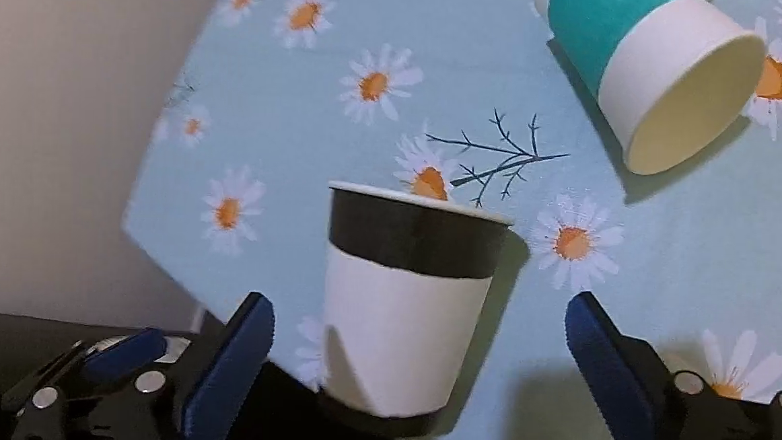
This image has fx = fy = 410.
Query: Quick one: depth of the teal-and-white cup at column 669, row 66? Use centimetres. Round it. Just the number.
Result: 11
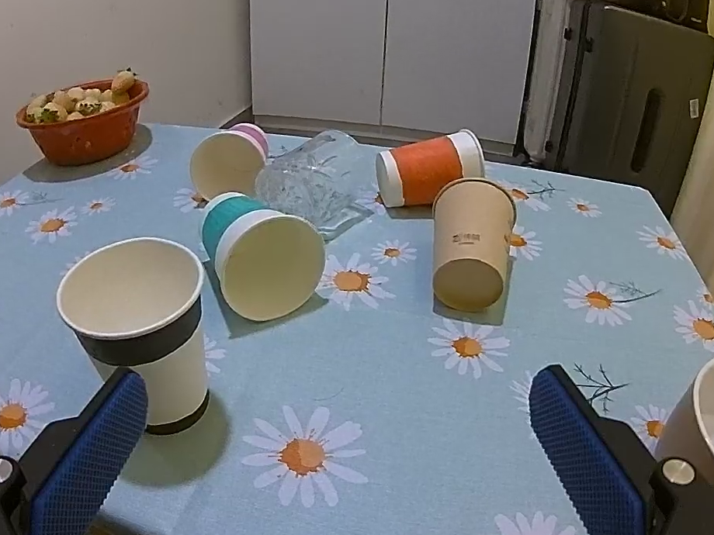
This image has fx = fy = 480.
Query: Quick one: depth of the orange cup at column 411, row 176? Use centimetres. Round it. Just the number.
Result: 43
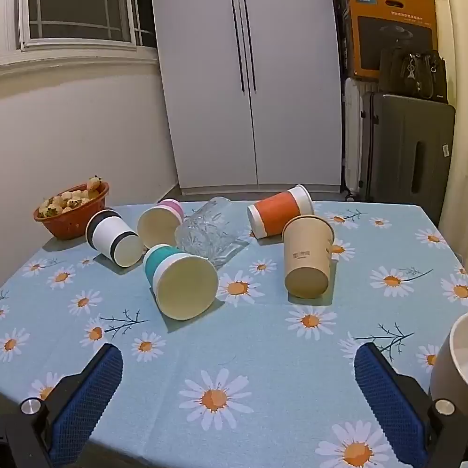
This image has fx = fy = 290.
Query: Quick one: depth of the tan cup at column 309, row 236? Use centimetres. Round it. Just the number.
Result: 34
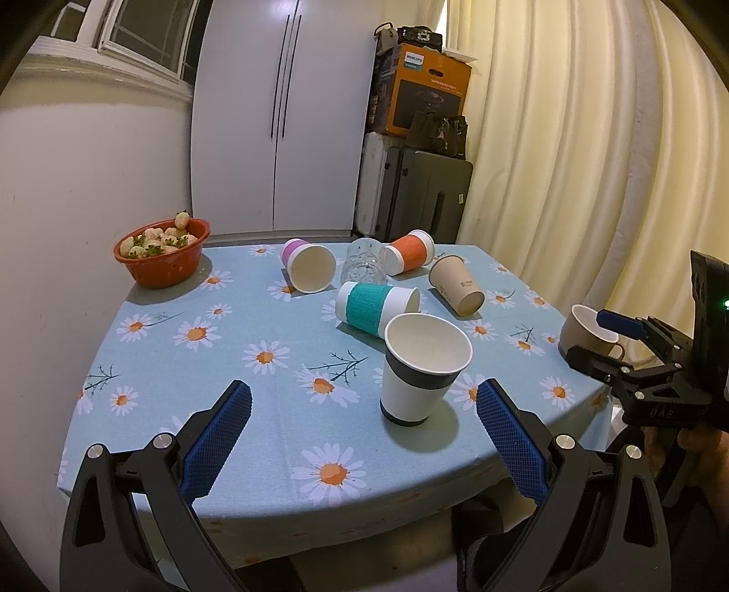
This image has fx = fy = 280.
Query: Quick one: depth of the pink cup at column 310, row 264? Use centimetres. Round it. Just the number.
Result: 41
